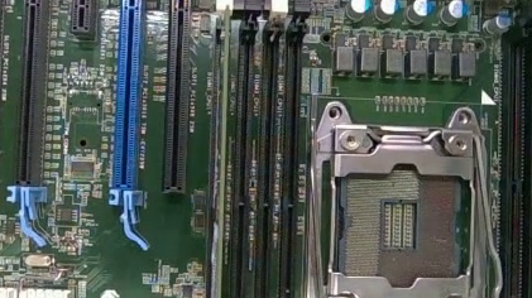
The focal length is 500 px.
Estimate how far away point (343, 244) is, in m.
0.21
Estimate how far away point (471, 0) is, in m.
0.22
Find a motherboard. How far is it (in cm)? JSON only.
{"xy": [199, 123], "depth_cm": 21.4}
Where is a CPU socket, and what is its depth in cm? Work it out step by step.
Location: (401, 249)
Edges: (308, 223), (490, 228)
Size in the image = sqrt((490 - 308)^2 + (228 - 223)^2) = 182 px
Actual size ≈ 7.8 cm
Distance = focal length * actual size / size in the image = 500 * 7.8 / 182 = 21.4 cm
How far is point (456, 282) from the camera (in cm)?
20.8
